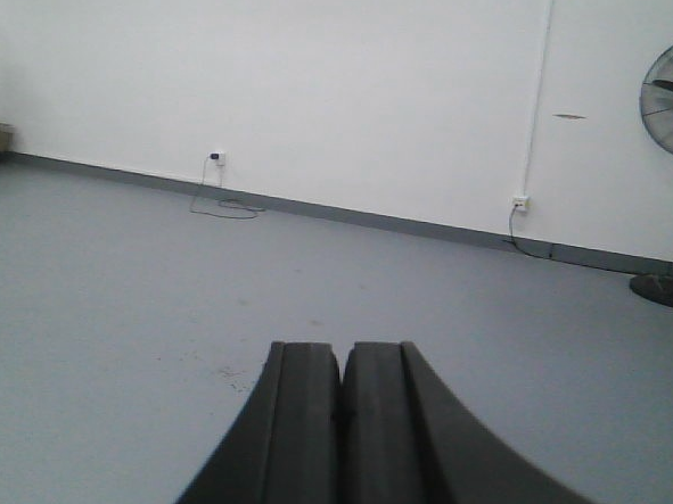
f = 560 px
- The spot at (643, 47) to the spot at (370, 97), how far? I need it in m. No need to be exact.
= 1.4
- Tell me the distance between the spot at (645, 333) and the spot at (64, 211). I need it in m. No need to be exact.
= 3.2
- Please report the distance between the lens and the spot at (370, 97). I need it in m. No need to be exact.
= 3.3
- At what distance from the camera does the spot at (645, 333) appear? I need it in m. No need to be exact.
= 2.3
- From this vantage point, how far off is the spot at (643, 47)? I need it in m. No need to be exact.
= 2.7
